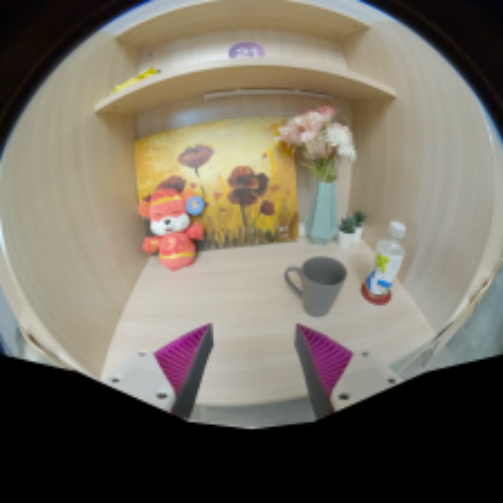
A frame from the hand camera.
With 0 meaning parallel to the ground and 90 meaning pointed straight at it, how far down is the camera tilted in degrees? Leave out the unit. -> 33
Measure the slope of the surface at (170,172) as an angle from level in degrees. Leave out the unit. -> 77
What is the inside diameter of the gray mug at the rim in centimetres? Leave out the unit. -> 8.2
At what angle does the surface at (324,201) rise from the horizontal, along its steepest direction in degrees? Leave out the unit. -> 82
